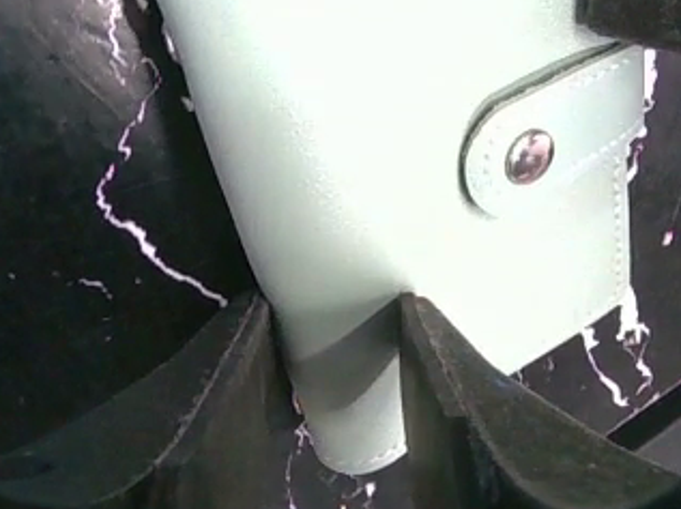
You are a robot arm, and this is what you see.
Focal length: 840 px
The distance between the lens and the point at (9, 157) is 118 millimeters.
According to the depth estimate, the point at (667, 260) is 208 millimeters from the camera.
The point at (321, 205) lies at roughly 129 millimeters from the camera.
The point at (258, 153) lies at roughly 123 millimeters from the camera.
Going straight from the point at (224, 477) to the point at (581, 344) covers 135 millimeters.
